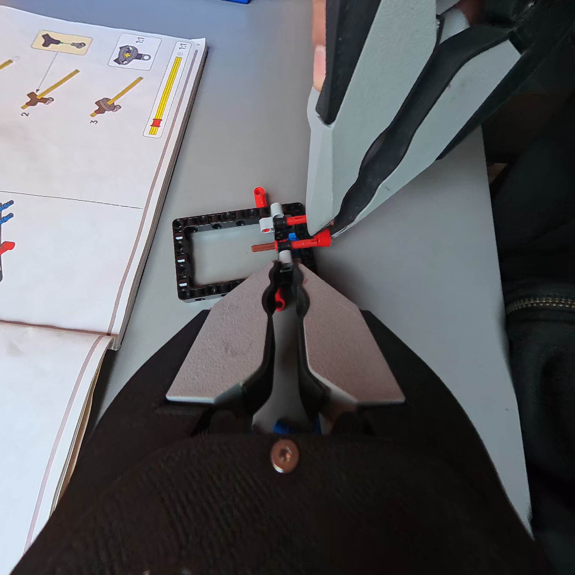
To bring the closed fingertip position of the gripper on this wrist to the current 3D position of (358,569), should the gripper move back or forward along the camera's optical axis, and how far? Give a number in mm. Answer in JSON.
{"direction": "back", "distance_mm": 115}

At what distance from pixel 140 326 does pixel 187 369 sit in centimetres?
9.6

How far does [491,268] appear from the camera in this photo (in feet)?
0.573

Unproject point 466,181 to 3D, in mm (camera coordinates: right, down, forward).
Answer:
(146, -86, 196)

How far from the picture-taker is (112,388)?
13.6cm

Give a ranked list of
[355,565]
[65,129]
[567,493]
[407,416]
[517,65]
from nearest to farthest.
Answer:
[355,565] → [407,416] → [517,65] → [567,493] → [65,129]

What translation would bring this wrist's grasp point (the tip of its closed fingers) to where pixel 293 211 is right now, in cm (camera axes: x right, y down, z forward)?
(0.5, -3.7, 1.1)

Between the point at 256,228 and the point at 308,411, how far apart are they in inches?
4.80

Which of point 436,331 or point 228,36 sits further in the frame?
point 228,36

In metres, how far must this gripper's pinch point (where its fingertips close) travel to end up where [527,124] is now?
0.334

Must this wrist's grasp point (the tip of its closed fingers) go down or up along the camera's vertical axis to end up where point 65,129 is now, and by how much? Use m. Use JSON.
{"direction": "up", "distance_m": 0.103}

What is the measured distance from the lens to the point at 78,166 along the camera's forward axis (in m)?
0.171

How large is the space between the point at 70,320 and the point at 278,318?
0.122 metres

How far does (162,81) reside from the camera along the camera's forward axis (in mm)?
201

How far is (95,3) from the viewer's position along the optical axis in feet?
0.750

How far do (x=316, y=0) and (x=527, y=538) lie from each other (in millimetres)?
163

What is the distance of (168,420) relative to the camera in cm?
6.0

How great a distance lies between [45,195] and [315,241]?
0.184m

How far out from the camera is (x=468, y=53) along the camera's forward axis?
3.26 inches

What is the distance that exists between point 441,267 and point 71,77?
326 mm

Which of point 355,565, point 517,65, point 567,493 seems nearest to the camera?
point 355,565

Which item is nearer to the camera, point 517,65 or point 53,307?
point 517,65

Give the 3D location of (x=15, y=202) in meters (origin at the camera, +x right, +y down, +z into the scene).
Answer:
(-0.180, -0.056, 0.160)

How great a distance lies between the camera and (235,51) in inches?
8.80

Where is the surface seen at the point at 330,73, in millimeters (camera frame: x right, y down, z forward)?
(14, -70, 79)

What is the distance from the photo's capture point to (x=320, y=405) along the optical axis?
0.235 feet

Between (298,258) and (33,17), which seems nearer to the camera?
(298,258)
